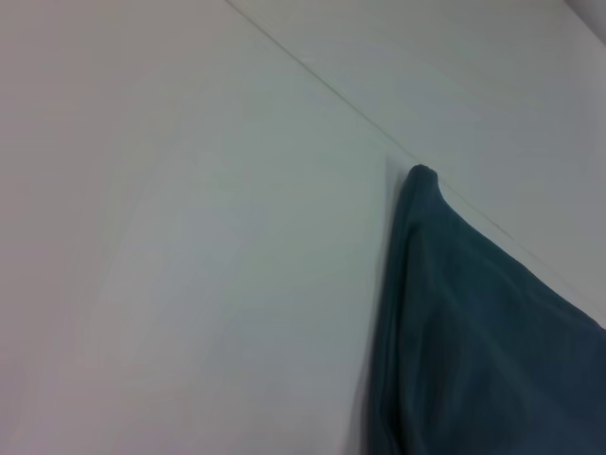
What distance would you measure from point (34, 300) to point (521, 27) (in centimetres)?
57.6

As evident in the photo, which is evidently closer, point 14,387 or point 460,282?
point 14,387

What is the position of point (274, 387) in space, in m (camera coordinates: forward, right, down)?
(0.200, -0.008, 0.054)

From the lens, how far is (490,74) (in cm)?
47.8

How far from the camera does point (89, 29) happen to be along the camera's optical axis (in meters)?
0.226

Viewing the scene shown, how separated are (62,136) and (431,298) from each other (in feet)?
0.571

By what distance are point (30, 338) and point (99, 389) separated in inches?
0.91

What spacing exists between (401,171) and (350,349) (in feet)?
0.418

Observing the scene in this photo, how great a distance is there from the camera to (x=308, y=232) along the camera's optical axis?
9.81 inches

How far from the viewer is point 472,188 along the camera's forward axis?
36.4 cm

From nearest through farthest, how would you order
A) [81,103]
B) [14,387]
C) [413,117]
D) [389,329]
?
[14,387]
[81,103]
[389,329]
[413,117]

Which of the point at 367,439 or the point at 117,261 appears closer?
the point at 117,261

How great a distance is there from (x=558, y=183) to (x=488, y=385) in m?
0.251

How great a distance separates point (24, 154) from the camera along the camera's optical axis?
183 mm

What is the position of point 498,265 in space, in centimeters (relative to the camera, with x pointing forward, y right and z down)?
(33.3, 11.6, 2.0)

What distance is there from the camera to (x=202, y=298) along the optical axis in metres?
0.199

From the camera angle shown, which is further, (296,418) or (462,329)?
(462,329)

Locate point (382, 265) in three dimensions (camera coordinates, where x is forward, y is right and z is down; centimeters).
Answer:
(27.1, 4.0, 1.6)

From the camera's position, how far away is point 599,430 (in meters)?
0.316

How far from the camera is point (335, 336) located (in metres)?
0.230

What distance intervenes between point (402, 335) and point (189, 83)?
14.1 cm

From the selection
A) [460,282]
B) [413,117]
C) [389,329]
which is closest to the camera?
[389,329]

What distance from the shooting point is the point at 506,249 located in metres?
0.351
